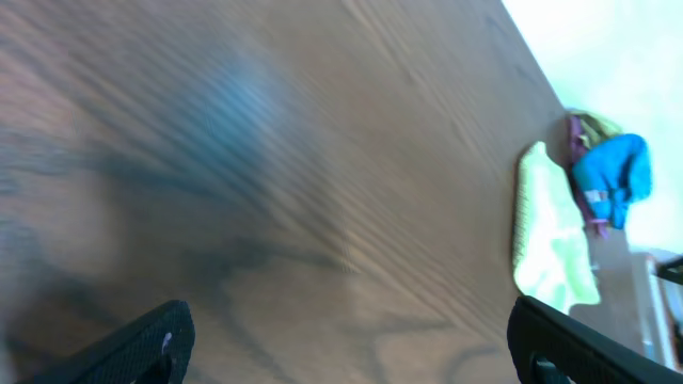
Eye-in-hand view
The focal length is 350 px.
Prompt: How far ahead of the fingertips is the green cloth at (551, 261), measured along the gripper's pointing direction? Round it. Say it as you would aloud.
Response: twenty-nine centimetres

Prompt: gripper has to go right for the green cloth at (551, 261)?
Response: yes

